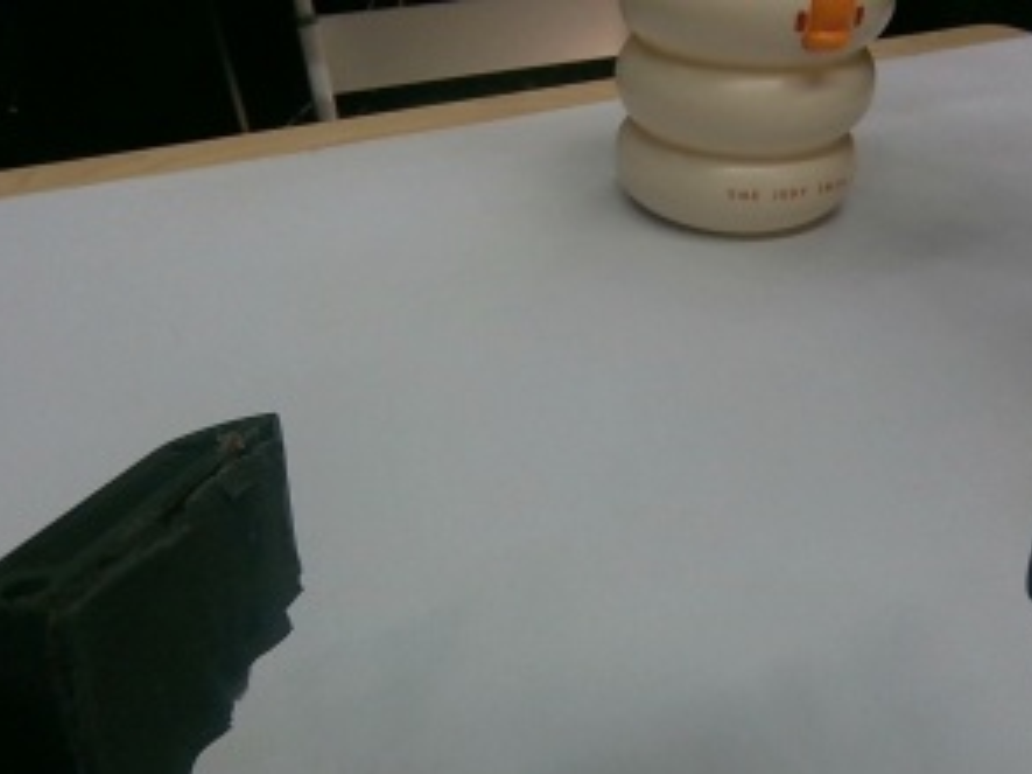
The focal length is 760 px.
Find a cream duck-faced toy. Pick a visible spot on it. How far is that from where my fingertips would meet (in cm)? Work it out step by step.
Where the fingertips would meet: pixel (655, 471), depth: about 11.4 cm
Cream duck-faced toy: pixel (743, 71), depth: about 26.8 cm
Ahead = object depth - fingertip depth = 26.8 - 11.4 = 15.4 cm
Right of the fingertips: about 4.4 cm
Down from the fingertips: about -13.1 cm
Distance = sqrt(ahead^2 + right^2 + down^2) = sqrt(15.4^2 + 4.4^2 + (-13.1)^2) = 20.7 cm
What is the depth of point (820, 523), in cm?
19.5
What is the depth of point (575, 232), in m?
0.31
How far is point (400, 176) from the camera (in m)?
0.35
